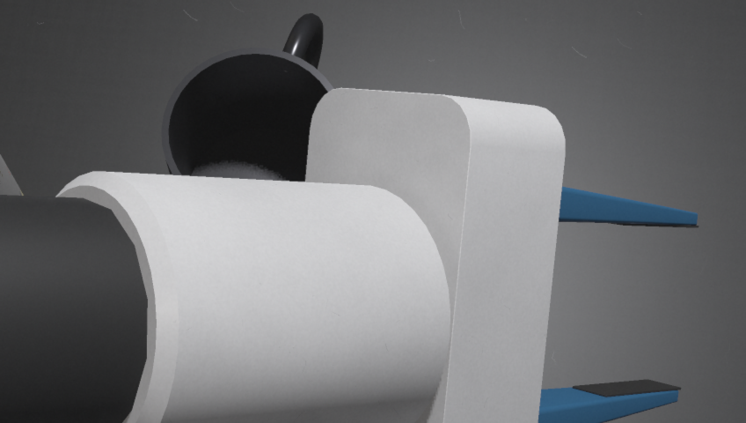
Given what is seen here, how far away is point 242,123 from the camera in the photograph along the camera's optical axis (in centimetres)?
65.9

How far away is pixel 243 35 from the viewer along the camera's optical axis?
68.9 cm

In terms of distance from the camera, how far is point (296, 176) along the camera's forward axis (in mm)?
659

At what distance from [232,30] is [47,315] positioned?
456 millimetres

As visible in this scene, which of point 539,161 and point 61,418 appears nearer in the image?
point 61,418

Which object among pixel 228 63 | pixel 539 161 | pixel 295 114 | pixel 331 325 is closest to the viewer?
pixel 331 325

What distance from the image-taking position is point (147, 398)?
0.262m

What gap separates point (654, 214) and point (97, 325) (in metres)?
0.191

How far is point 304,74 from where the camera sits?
23.51 inches

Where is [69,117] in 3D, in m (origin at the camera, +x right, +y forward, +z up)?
(-0.148, 0.671, 0.046)

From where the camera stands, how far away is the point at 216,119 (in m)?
0.641

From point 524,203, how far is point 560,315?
0.329 metres

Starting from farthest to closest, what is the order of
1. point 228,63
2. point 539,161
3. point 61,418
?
point 228,63, point 539,161, point 61,418

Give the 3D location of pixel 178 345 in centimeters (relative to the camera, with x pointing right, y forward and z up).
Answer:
(-3.7, 25.9, -2.5)

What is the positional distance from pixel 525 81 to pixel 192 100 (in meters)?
0.176

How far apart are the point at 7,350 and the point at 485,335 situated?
11.8cm

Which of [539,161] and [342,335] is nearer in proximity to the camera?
[342,335]

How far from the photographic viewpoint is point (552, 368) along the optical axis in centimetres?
63.4

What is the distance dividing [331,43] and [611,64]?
0.463ft

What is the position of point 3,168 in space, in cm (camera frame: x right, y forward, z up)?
(-16.1, 59.7, 1.9)

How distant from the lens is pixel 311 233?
0.290 meters

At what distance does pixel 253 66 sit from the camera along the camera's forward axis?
60.5cm
